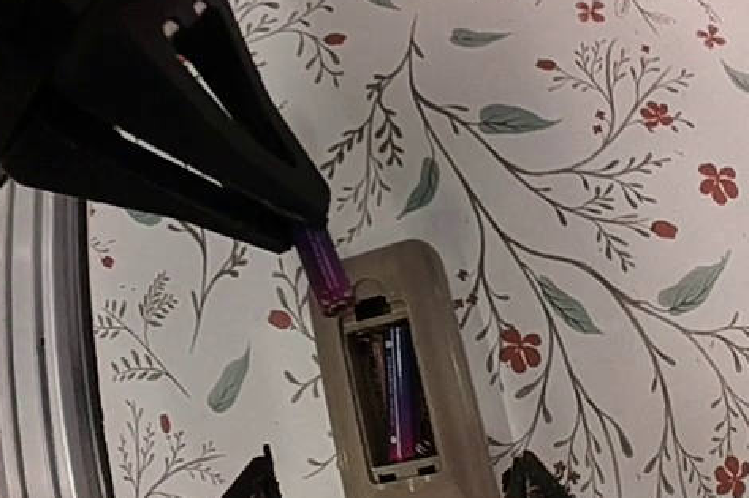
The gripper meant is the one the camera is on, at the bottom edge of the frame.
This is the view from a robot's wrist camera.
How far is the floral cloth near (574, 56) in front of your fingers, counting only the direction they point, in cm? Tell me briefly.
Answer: Close to 15.3 centimeters.
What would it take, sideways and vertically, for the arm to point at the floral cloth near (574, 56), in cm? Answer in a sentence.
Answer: The move is 7.8 centimeters to the right and 5.3 centimeters up.
